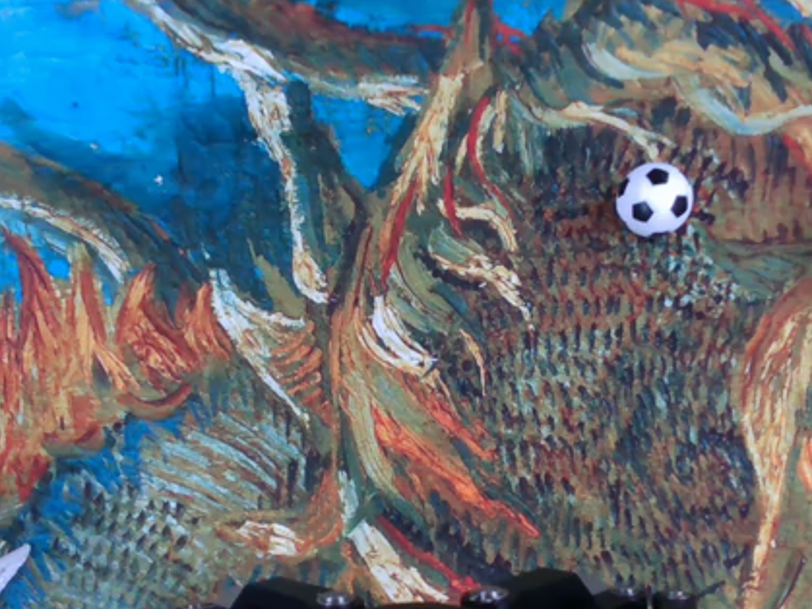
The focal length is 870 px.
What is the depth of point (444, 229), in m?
0.448
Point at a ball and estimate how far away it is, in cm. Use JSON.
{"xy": [654, 191], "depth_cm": 41.9}
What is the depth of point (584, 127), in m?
0.448
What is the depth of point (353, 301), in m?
0.448
